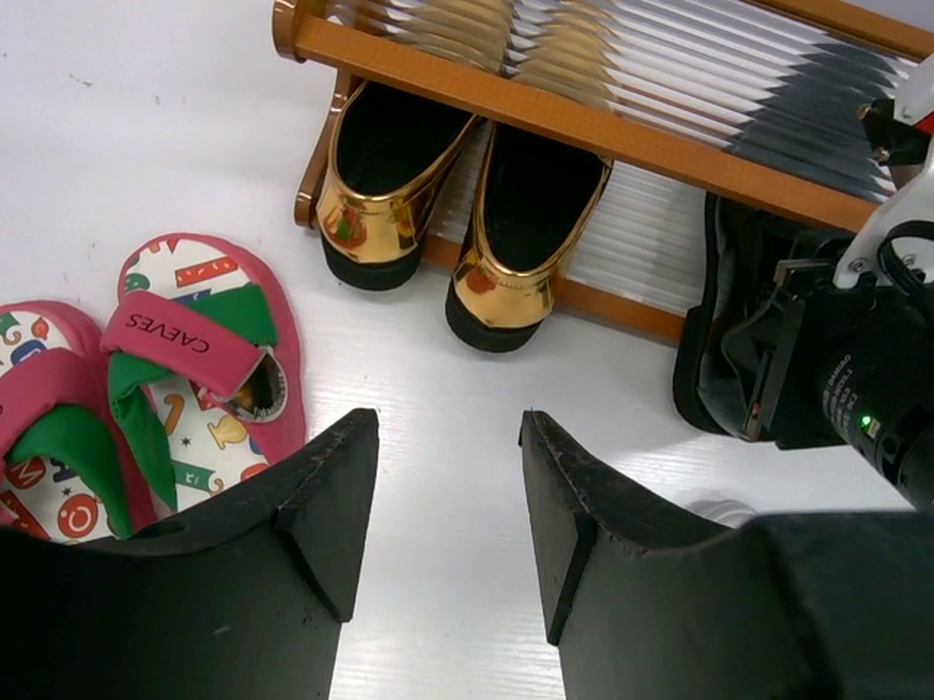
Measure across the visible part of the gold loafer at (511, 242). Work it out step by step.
True span ≈ 6.0 cm
Edges: (469, 229), (567, 261)
Apparent span = √((567 - 469)² + (261 - 229)²) = 103 px
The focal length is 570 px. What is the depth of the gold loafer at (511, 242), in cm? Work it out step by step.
Depth = focal length × true span / apparent span = 570 × 6.0 / 103 = 33.2 cm
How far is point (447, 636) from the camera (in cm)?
39.2
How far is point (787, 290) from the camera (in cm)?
22.5
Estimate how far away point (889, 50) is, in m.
0.336
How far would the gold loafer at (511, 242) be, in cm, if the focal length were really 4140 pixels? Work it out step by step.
Depth = focal length × true span / apparent span = 4140 × 6.0 / 103 = 241.2 cm
